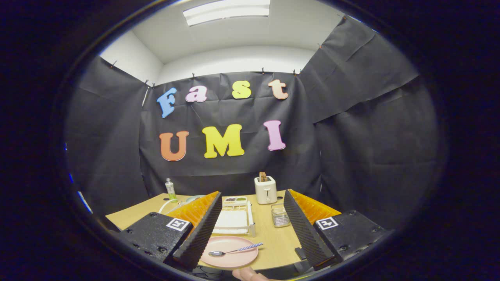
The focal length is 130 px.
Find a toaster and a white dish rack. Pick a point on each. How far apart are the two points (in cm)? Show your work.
Toaster: at (265, 190), depth ≈ 68.9 cm
White dish rack: at (234, 220), depth ≈ 47.5 cm
Gap in the image plane ≈ 18.8 cm
Depth gap = 68.9 − 47.5 = 21.4 cm
Total distance = √(gap in the image plane² + depth gap²) = √(18.8² + 21.4²) = 28.5 cm
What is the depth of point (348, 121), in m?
0.69
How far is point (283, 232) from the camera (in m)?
0.36
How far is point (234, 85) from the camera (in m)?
1.15
